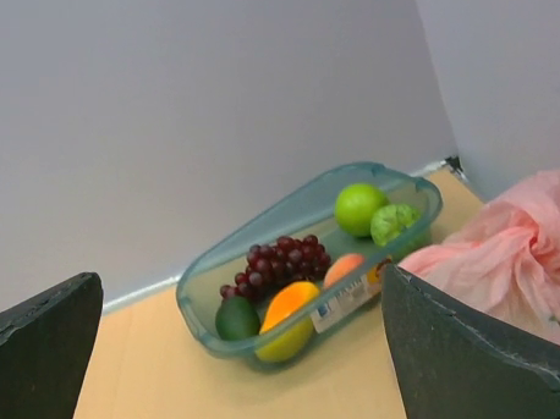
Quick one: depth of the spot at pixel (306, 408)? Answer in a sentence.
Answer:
From the viewpoint of this photo, the spot at pixel (306, 408) is 540 mm away.
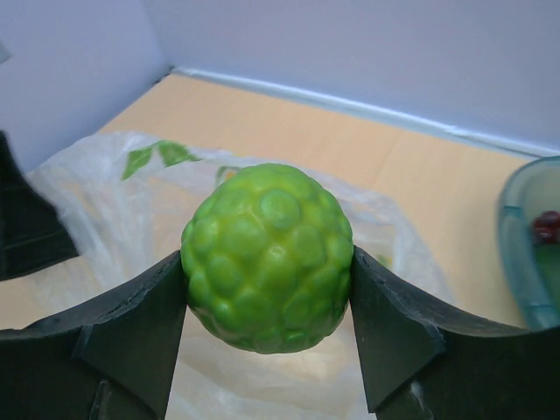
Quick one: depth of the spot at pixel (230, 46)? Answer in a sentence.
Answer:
From the viewpoint of this photo, the spot at pixel (230, 46) is 672 mm away.
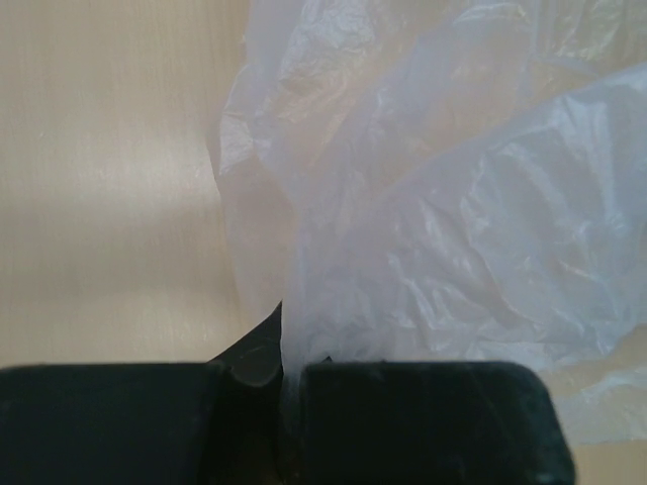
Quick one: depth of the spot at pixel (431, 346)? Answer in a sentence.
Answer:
From the viewpoint of this photo, the spot at pixel (431, 346) is 241 mm away.
